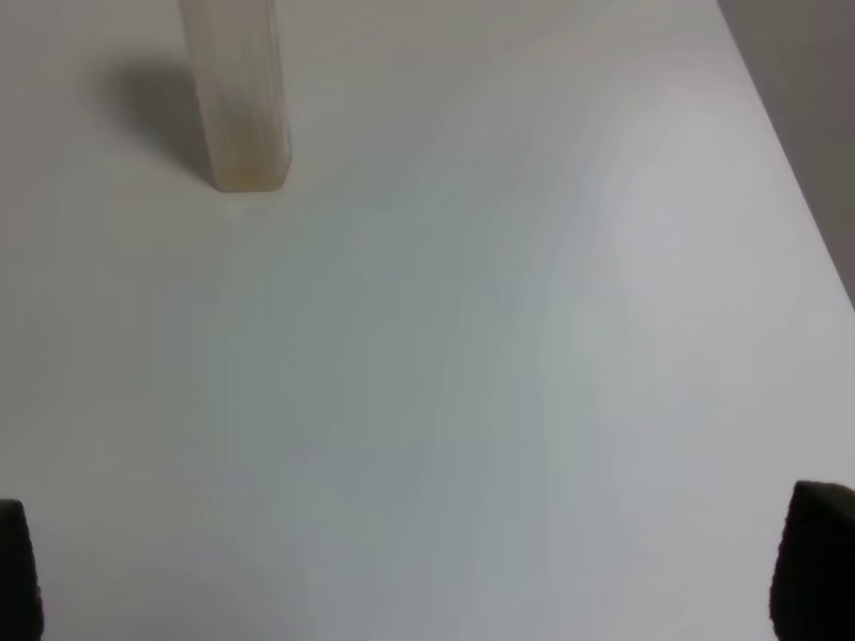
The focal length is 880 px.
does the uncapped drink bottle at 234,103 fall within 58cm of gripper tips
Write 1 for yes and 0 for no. 1
